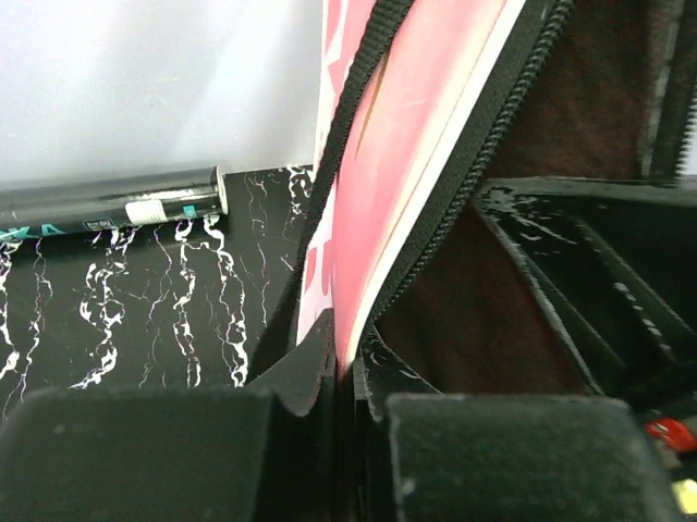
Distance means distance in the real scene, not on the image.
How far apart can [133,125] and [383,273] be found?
53.4 centimetres

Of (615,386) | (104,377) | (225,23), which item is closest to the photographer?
(615,386)

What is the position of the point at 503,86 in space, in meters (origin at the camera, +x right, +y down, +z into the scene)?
(0.031, -0.037, 0.086)

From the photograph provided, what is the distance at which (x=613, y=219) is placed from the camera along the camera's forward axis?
120 millimetres

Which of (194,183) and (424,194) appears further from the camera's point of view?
(194,183)

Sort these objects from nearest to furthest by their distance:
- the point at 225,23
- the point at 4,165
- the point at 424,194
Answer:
the point at 424,194 < the point at 225,23 < the point at 4,165

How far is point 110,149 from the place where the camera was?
546 mm

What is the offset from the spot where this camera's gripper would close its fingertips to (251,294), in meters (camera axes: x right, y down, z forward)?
(-0.126, 0.018, 0.398)

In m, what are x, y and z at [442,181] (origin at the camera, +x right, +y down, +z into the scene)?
(0.020, -0.019, 0.094)

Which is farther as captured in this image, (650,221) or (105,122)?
(105,122)

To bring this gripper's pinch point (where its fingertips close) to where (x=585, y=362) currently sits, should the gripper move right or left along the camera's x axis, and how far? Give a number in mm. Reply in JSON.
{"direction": "right", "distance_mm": 75}

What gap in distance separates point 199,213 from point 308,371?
52.3 cm

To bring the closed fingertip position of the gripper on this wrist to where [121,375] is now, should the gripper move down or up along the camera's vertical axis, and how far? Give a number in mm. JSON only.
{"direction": "down", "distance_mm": 108}

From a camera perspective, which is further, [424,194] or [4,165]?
[4,165]

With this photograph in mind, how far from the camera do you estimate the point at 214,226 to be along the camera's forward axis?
0.59 m

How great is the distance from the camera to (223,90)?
0.51m

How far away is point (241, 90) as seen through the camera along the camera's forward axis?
0.51 meters

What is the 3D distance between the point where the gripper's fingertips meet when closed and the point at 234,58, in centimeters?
43.0

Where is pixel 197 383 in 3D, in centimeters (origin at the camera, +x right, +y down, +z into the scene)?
(-17.6, 13.7, 48.7)

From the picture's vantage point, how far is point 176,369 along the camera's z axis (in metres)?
0.49

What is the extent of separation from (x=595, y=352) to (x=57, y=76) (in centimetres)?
54.9

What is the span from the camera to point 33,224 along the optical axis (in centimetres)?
51.7

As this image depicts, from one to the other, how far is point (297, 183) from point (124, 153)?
9.30 inches

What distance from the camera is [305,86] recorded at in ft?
1.74

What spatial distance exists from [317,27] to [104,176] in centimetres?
35.8

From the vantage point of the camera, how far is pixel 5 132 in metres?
0.49

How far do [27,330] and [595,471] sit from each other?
62.1cm
